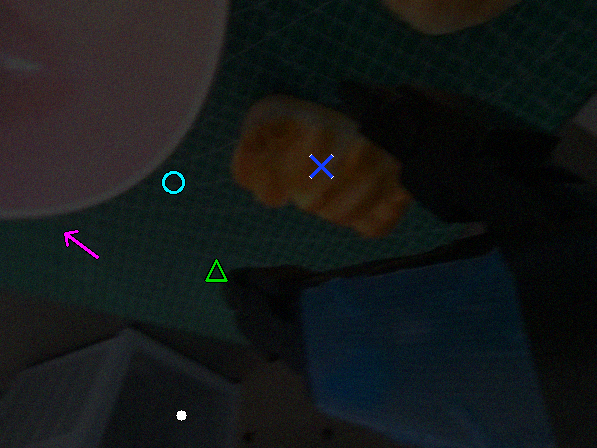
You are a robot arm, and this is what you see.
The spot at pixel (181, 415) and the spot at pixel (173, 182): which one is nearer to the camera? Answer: the spot at pixel (173, 182)
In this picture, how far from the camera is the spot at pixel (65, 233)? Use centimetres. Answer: 27.5 cm, roughly.
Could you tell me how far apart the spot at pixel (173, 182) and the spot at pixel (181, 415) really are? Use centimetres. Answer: Approximately 141.8 cm.
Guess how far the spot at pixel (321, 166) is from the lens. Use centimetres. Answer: Estimated at 17.3 cm.
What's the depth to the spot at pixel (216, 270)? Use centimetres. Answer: Roughly 30.2 cm.
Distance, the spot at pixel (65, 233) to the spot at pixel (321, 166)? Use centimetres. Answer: They're about 21.6 cm apart.
